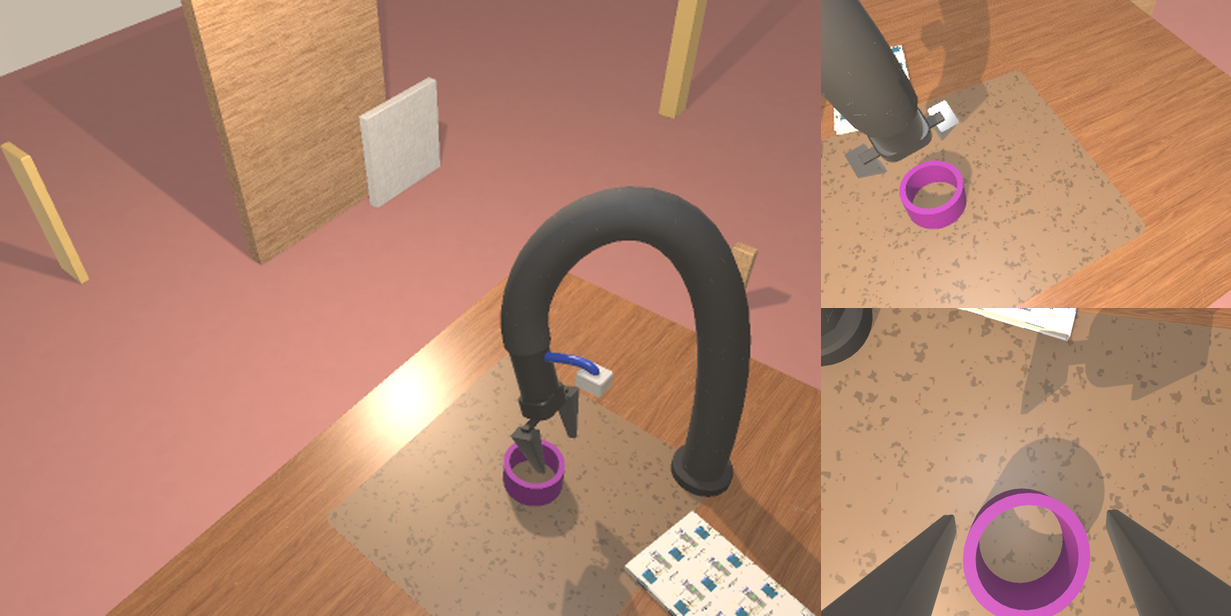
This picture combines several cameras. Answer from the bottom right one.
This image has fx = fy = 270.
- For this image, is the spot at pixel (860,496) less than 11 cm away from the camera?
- No.
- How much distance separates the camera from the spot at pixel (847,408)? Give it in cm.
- Approximately 23.4 cm.
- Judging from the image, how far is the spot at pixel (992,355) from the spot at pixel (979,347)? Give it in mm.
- Approximately 14 mm.
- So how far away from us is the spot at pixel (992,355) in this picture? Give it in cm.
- Approximately 24.9 cm.
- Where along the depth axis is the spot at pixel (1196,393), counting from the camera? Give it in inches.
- Approximately 10.7 in.
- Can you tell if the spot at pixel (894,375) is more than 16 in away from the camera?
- No.
